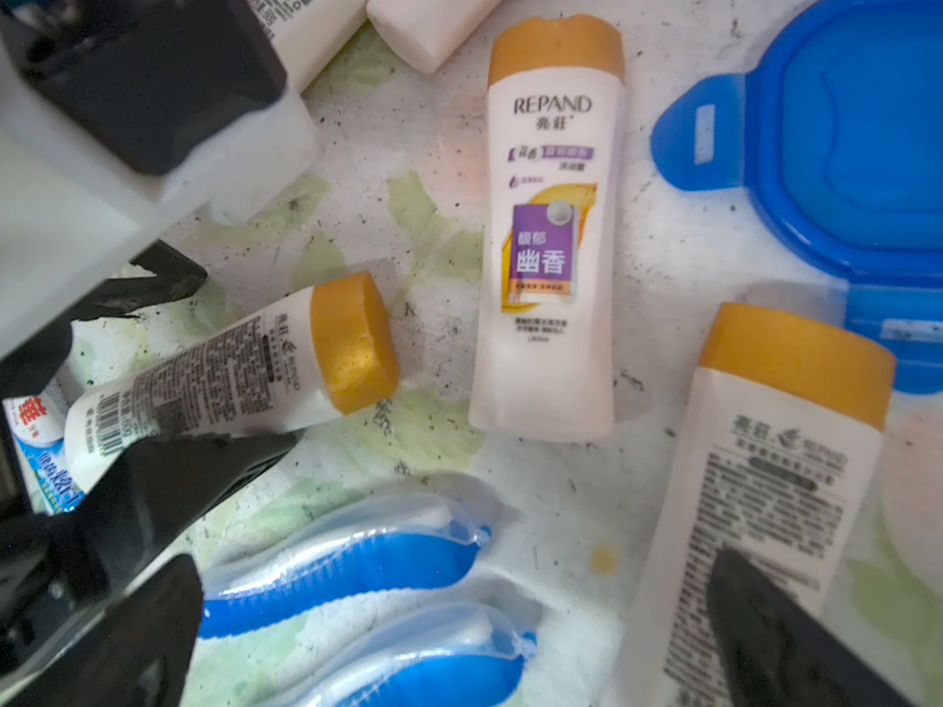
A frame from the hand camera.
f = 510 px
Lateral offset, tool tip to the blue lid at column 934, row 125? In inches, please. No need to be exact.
Right 5 in

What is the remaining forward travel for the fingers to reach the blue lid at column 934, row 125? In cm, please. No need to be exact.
8 cm

